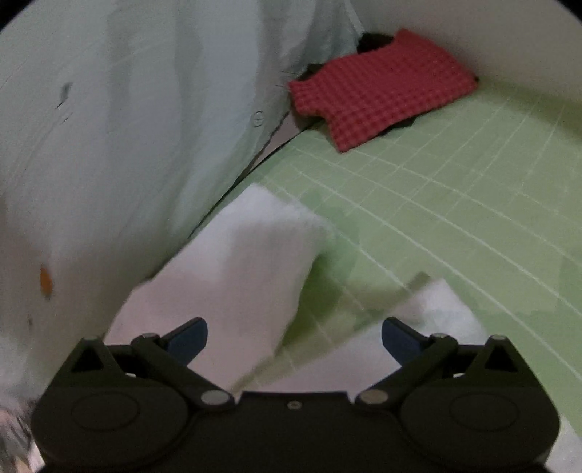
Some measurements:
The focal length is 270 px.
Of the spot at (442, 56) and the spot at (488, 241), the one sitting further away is the spot at (442, 56).
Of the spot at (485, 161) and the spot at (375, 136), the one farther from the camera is the spot at (375, 136).
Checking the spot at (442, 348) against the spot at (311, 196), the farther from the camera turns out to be the spot at (311, 196).
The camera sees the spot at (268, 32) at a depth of 34.0 cm.
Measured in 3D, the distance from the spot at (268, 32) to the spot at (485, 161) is 38.5 cm.
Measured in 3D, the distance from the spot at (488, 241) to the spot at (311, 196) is 22.7 cm.
